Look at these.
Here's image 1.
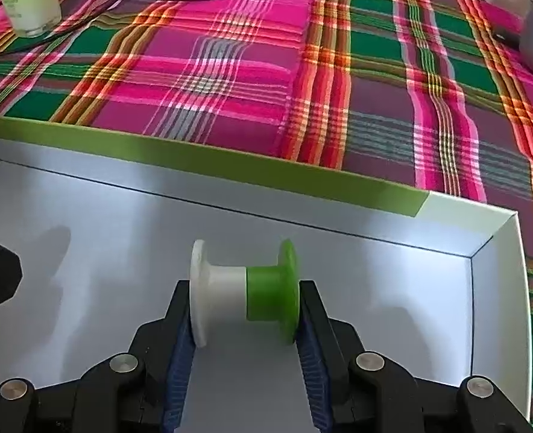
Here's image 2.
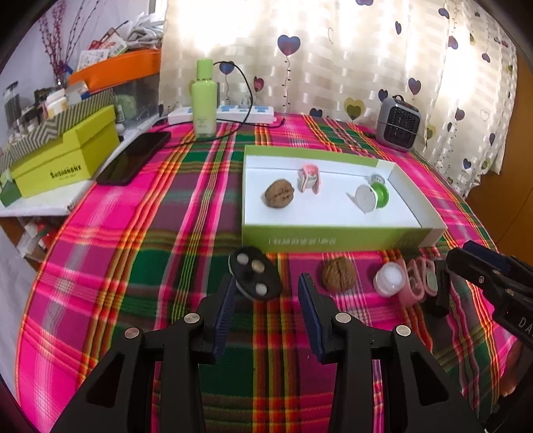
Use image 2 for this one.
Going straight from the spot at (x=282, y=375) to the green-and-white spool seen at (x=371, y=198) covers 20 cm.
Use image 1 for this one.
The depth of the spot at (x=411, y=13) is 26 cm.
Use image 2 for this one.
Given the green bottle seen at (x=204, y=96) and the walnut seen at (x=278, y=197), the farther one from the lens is the green bottle.
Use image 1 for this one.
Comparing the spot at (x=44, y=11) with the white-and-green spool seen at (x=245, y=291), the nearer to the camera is the white-and-green spool seen at (x=245, y=291).
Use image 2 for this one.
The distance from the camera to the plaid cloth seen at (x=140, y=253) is 17 cm.
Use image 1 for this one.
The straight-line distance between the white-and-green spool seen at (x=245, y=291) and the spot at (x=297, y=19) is 22 cm.
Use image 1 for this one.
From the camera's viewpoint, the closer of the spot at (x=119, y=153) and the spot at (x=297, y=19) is the spot at (x=119, y=153).
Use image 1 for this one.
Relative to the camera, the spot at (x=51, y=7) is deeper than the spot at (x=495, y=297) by 11 cm.
